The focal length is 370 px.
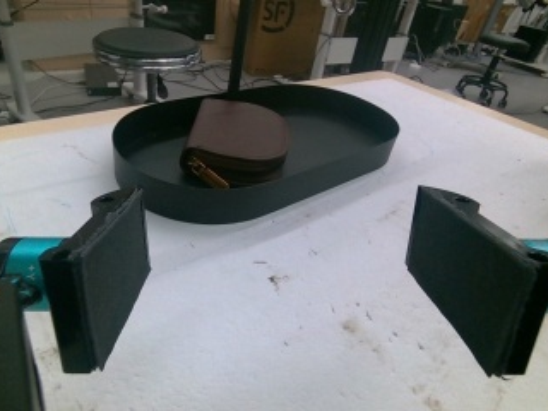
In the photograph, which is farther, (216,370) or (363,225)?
(363,225)

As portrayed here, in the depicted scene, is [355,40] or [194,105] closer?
[194,105]

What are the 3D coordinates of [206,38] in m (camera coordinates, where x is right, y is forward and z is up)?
(-0.501, 2.697, 1.229)

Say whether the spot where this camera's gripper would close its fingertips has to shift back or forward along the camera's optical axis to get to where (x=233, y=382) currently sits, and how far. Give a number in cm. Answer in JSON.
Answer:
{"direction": "forward", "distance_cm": 5.8}

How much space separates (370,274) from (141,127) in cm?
23.2

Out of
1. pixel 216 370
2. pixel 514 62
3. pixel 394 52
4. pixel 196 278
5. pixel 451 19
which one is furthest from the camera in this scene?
pixel 514 62

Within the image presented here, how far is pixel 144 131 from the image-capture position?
1.095 feet

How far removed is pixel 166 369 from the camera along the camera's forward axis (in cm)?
17.1

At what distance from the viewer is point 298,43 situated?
2412 mm

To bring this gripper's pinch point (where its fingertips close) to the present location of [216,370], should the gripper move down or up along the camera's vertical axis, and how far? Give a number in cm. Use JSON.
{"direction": "down", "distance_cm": 7.1}

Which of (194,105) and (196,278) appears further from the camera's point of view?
(194,105)

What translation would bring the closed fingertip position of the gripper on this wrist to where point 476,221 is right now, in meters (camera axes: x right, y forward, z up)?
(0.045, -0.027, 0.004)

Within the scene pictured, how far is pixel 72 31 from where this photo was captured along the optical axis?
1.618 meters

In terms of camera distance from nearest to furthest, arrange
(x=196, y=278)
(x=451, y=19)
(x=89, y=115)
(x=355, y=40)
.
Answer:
(x=196, y=278)
(x=89, y=115)
(x=355, y=40)
(x=451, y=19)

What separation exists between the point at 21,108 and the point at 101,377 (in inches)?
68.04

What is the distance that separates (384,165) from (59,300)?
1.161 feet

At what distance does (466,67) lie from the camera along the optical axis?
138.02 inches

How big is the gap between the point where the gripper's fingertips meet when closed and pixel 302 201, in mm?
191

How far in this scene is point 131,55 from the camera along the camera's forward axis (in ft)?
3.225

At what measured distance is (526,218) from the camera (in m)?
0.342

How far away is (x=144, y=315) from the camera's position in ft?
0.628

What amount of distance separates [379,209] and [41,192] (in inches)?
10.25

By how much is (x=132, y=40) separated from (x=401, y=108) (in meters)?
0.873

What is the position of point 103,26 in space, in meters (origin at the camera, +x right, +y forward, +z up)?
(-0.819, 1.717, 0.860)

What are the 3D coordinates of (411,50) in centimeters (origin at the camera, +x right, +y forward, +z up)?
(124.0, 345.9, 140.5)

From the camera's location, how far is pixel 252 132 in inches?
12.74

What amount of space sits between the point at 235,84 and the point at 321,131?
112 millimetres
